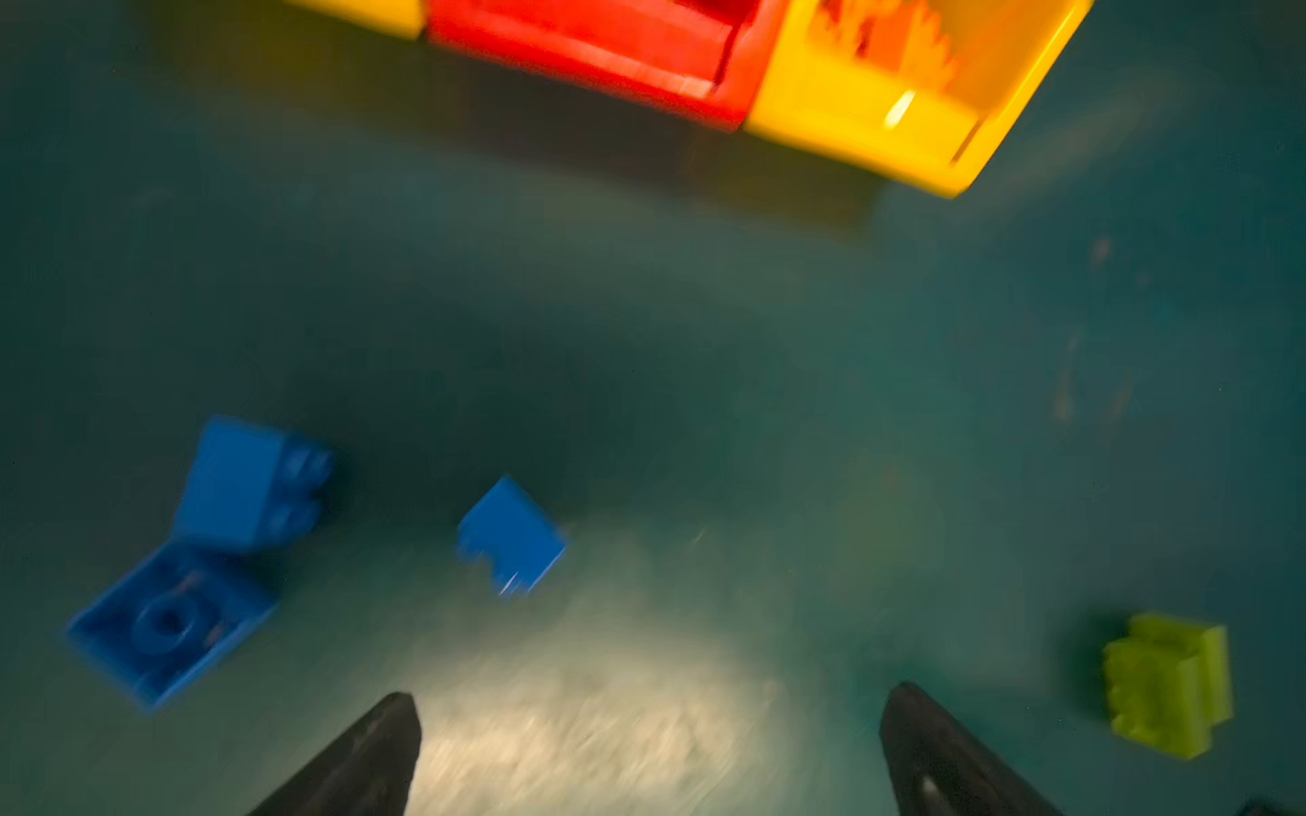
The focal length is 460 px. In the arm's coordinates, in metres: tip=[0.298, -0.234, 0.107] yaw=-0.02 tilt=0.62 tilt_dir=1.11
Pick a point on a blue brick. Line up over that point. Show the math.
Blue brick: pixel (505, 531)
Going straight down, the gripper lands at: (570, 595)
Offset right in the image ~ -0.026 m
Offset up in the image ~ 0.027 m
Image right, in the arm's axes = (cos(yaw), sin(yaw)) = (cos(-0.02), sin(-0.02)) = (1.000, -0.020)
Image up, in the arm's axes = (-sin(yaw), cos(yaw)) = (0.020, 1.000)
Move = offset right * image right + offset up * image up = -0.026 * (1.000, -0.020) + 0.027 * (0.020, 1.000) = (-0.025, 0.028) m
New position = tip + move = (0.298, -0.234) + (-0.025, 0.028) = (0.273, -0.206) m
Distance to move = sqrt((-0.025)**2 + 0.028**2) = 0.038 m
Lined up before the move (within 0.02 m)? 0.038 >= 0.02, so no
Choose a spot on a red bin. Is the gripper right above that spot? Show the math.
Red bin: pixel (673, 55)
Going straight down, the gripper lands at: (570, 595)
Offset right in the image ~ 0.029 m
Offset up in the image ~ 0.188 m
Image right, in the arm's axes = (cos(yaw), sin(yaw)) = (cos(-0.02), sin(-0.02)) = (1.000, -0.020)
Image up, in the arm's axes = (-sin(yaw), cos(yaw)) = (0.020, 1.000)
Move = offset right * image right + offset up * image up = 0.029 * (1.000, -0.020) + 0.188 * (0.020, 1.000) = (0.033, 0.187) m
New position = tip + move = (0.298, -0.234) + (0.033, 0.187) = (0.331, -0.047) m
Distance to move = sqrt(0.033**2 + 0.187**2) = 0.190 m
Lined up (within 0.02 m)? 0.190 >= 0.02, so no
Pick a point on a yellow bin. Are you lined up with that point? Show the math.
Yellow bin: pixel (832, 106)
Going straight down, the gripper lands at: (570, 595)
Offset right in the image ~ 0.094 m
Offset up in the image ~ 0.181 m
Image right, in the arm's axes = (cos(yaw), sin(yaw)) = (cos(-0.02), sin(-0.02)) = (1.000, -0.020)
Image up, in the arm's axes = (-sin(yaw), cos(yaw)) = (0.020, 1.000)
Move = offset right * image right + offset up * image up = 0.094 * (1.000, -0.020) + 0.181 * (0.020, 1.000) = (0.098, 0.179) m
New position = tip + move = (0.298, -0.234) + (0.098, 0.179) = (0.396, -0.055) m
Distance to move = sqrt(0.098**2 + 0.179**2) = 0.204 m
Lined up (within 0.02 m)? 0.204 >= 0.02, so no
